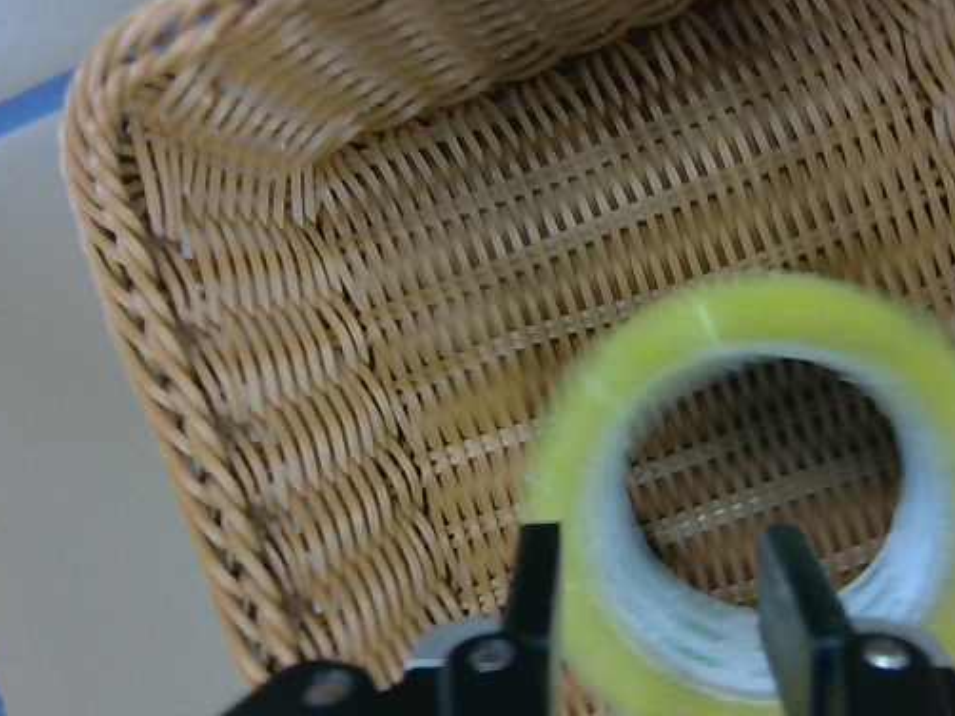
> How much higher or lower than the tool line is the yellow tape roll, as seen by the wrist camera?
down by 36mm
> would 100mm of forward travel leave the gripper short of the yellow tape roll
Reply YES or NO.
NO
